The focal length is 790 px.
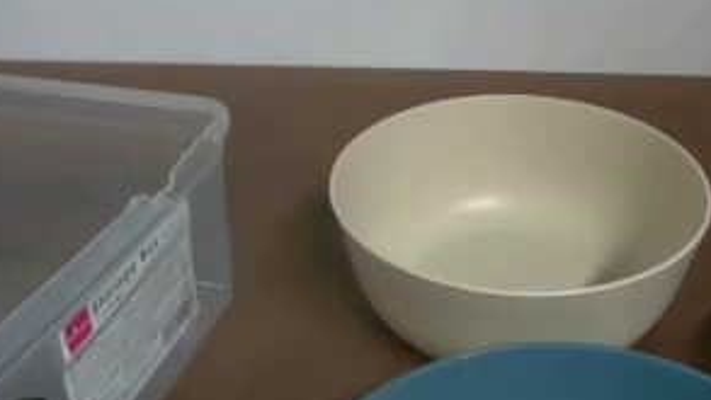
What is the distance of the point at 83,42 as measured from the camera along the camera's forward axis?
2.194 ft

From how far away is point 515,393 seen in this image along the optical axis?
0.259 meters

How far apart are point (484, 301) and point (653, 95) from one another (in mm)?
354

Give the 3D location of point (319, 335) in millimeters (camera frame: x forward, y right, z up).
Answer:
(371, -16, -62)

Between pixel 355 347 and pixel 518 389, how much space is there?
117 mm

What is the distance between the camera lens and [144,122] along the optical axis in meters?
0.354

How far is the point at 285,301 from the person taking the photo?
0.394 meters

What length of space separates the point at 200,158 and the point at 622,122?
0.692ft

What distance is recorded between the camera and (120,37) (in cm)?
66.2

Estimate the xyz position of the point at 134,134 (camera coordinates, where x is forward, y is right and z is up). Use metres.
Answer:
(0.359, -0.096, 0.029)

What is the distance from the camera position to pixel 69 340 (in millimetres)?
252

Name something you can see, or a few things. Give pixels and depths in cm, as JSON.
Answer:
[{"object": "label", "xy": [122, 323], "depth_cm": 28.4}]

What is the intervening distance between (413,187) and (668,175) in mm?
130

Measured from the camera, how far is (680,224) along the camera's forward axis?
34.7 centimetres

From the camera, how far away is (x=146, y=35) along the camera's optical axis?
0.656 meters

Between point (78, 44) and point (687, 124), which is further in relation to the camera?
point (78, 44)

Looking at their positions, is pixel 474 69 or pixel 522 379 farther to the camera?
pixel 474 69

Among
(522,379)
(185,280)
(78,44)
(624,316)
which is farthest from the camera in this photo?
(78,44)
